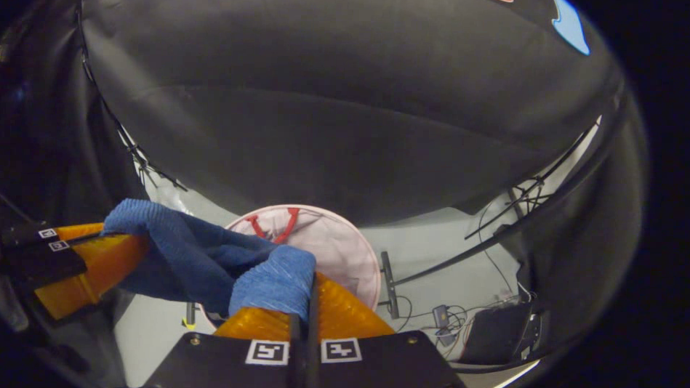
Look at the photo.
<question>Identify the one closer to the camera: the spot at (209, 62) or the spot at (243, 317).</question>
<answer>spot at (243, 317)</answer>
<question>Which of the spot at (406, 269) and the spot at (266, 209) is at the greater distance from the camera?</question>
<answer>spot at (406, 269)</answer>
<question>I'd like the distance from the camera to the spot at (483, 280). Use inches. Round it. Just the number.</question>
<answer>36</answer>
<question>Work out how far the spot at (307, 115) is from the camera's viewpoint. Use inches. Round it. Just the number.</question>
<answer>19</answer>
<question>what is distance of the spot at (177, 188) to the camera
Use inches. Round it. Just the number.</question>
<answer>41</answer>
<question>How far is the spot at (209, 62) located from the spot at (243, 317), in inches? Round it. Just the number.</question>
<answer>20</answer>
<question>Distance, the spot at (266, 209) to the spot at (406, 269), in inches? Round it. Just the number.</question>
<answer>28</answer>
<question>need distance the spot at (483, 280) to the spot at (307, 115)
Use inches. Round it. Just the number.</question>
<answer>45</answer>
